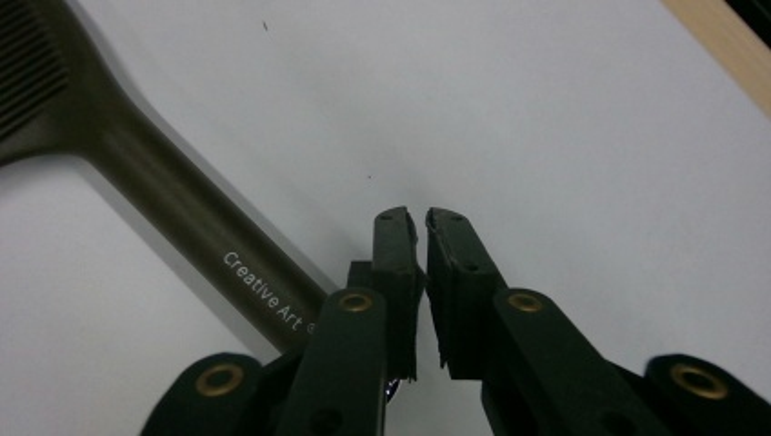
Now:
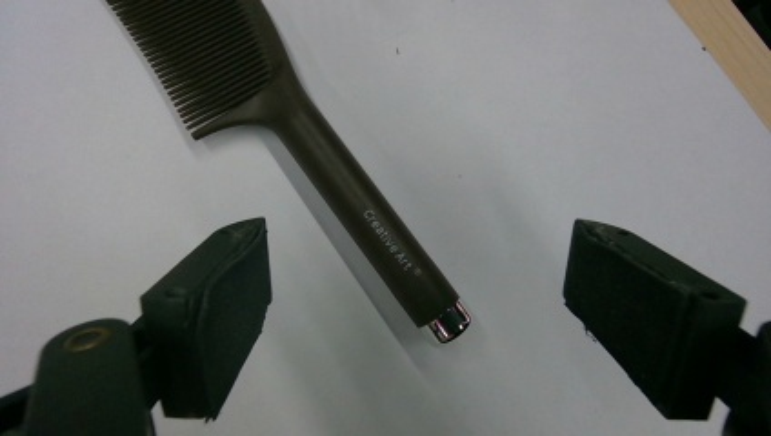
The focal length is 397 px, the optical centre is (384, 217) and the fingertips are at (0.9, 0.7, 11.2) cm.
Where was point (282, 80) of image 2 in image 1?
[87, 83]
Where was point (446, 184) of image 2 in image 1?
[351, 191]
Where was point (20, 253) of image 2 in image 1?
out of view
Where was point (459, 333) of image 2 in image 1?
[394, 391]
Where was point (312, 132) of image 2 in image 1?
[135, 149]
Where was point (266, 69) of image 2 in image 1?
[61, 71]
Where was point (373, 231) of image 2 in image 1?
[241, 281]
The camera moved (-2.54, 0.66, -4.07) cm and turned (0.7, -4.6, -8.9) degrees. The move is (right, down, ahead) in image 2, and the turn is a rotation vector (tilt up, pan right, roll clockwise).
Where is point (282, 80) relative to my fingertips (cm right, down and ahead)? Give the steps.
In image 1: (87, 83)
Lens distortion: small
Without the rotation = (87, 83) rotated by (-0.7, 4.6, 8.9) degrees = (157, 56)
Shift in x = 157 - 282 = -125 px
Pixels from centre = 157 - 384 = -227 px
Depth = (focal length × move right - pixels from centre × move ahead) / shift = (397 × (-2.54) - (-227) × (-4.07)) / (-125) = (-1008.38 - 923.89) / (-125) = -1932.27 / (-125) = 15.5 cm
Right of the camera = (x - centre x) × depth / focal length = (282 - 384) × 15.5 / 397 = -4.0 cm
Down from the camera = (y - centre y) × depth / focal length = (80 - 217) × 15.5 / 397 = -5.3 cm
From the fingertips = (right, down, depth) - fingertips = (-4.0, -5.3, 15.5) - (0.9, 0.7, 11.2) = (-4.9, -6.0, 4.3) cm
Between the fingers? no
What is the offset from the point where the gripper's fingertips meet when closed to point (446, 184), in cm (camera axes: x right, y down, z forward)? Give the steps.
In image 1: (351, 191)
Lens distortion: small
Without the rotation = (351, 191) rotated by (-0.7, 4.6, 8.9) degrees = (387, 194)
Shift in x = 387 - 446 = -59 px
Pixels from centre = 387 - 384 = 3 px
Depth = (focal length × move right - pixels from centre × move ahead) / shift = (397 × (-2.54) - 3 × (-4.07)) / (-59) = (-1008.38 - (-12.21)) / (-59) = -996.17 / (-59) = 16.9 cm
Right of the camera = (x - centre x) × depth / focal length = (446 - 384) × 16.9 / 397 = 2.6 cm
Down from the camera = (y - centre y) × depth / focal length = (184 - 217) × 16.9 / 397 = -1.4 cm
From the fingertips = (right, down, depth) - fingertips = (2.6, -1.4, 16.9) - (0.9, 0.7, 11.2) = (1.7, -2.1, 5.7) cm
Between the fingers? no
